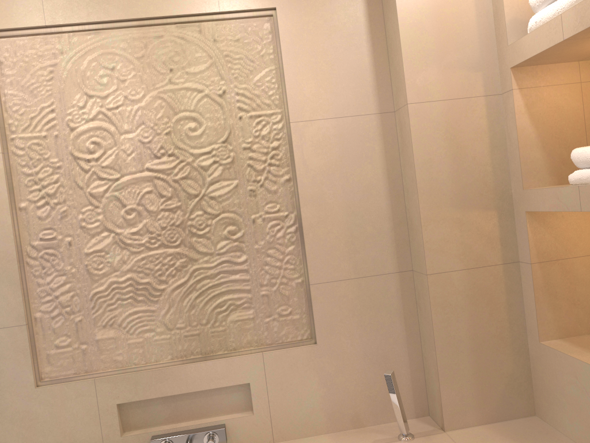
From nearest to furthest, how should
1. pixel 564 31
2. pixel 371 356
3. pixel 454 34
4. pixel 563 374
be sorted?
pixel 564 31
pixel 563 374
pixel 454 34
pixel 371 356

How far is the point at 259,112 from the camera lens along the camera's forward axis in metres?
2.01

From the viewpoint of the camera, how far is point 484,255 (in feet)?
6.35

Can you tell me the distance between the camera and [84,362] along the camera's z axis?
1.95 m

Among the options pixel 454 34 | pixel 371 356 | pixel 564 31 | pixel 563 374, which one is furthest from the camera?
pixel 371 356

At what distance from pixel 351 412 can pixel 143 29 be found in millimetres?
1698

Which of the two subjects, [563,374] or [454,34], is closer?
[563,374]

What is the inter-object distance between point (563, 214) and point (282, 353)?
3.88ft

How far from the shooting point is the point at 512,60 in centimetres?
183

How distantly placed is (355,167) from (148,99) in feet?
2.76

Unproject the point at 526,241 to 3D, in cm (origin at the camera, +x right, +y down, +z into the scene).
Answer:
(86, 7, 189)

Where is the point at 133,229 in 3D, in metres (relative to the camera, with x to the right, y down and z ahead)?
(-0.62, 0.03, 1.96)

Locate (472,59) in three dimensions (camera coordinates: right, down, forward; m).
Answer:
(0.67, -0.61, 1.92)

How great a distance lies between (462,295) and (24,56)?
6.12ft

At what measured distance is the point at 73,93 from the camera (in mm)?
1924

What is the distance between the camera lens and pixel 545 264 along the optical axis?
6.18 ft

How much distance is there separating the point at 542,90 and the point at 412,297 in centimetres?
92

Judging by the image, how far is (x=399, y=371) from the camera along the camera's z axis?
6.77 feet

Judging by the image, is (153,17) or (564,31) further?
(153,17)

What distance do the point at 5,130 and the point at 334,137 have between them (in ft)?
4.05

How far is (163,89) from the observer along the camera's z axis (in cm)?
196

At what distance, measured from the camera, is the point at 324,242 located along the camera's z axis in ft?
6.61
